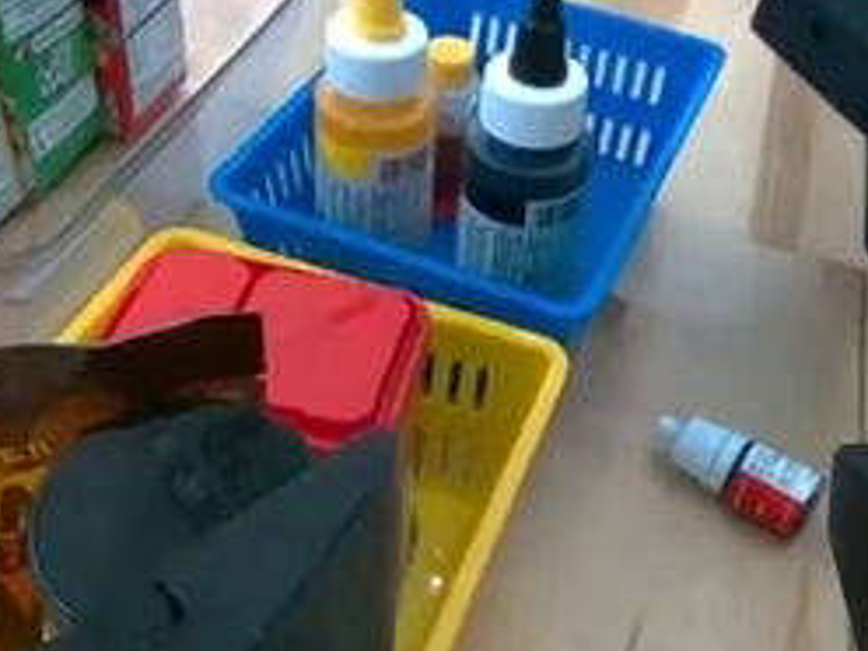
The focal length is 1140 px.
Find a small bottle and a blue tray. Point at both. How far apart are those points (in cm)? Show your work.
Small bottle: pixel (372, 99), depth ≈ 29.8 cm
Blue tray: pixel (652, 64), depth ≈ 39.6 cm
Gap in the image plane ≈ 9.0 cm
Depth gap = 39.6 − 29.8 = 9.8 cm
Total distance = √(gap in the image plane² + depth gap²) = √(9.0² + 9.8²) = 13.3 cm
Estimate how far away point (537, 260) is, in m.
0.31
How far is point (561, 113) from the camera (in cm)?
28.8
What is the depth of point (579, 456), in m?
0.33
